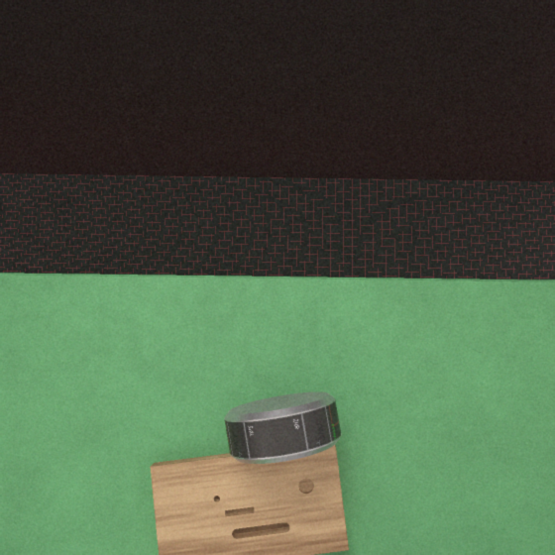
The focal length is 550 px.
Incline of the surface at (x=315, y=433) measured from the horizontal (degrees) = 31°
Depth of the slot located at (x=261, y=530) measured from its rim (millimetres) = 12 mm
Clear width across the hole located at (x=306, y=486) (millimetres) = 12 mm
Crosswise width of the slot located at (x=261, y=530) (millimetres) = 8 mm
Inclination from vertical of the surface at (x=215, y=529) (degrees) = 90°
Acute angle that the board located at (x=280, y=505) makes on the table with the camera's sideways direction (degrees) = 7°
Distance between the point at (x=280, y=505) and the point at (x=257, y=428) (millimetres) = 101 mm
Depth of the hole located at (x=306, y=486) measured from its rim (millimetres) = 4 mm
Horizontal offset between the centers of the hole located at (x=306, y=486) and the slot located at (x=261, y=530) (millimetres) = 50 mm
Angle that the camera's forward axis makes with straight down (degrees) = 5°
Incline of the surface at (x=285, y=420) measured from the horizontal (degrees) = 4°
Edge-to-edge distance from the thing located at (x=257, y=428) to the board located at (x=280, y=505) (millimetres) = 6 mm
